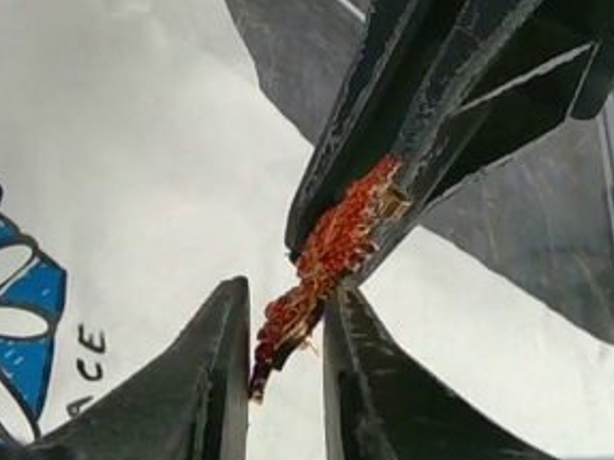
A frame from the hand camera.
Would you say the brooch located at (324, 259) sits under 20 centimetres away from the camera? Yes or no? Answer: Yes
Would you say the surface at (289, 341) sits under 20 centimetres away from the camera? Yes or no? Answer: Yes
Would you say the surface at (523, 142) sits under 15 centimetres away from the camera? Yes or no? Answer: No
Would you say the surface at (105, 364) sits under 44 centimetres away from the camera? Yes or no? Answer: Yes
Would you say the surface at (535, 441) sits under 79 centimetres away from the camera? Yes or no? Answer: Yes
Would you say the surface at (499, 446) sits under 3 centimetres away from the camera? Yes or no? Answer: No
